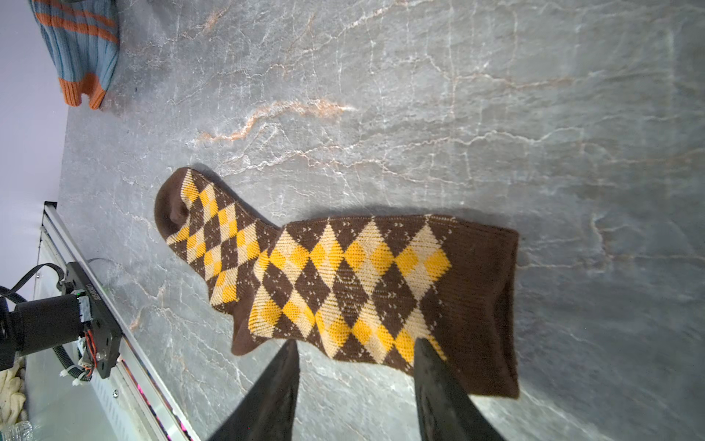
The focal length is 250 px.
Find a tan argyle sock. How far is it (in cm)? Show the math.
Pixel: (356, 285)
Opposite edges: (326, 354), (351, 216)
Span in the image = √((351 − 326)² + (354 − 216)²) = 140 px
Physical span ≈ 7.6 cm
Depth = focal length × physical span ÷ span in the image = 250 × 7.6 ÷ 140 = 13.6 cm
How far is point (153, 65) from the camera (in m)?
0.28
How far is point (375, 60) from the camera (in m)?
0.15
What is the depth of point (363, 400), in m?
0.15
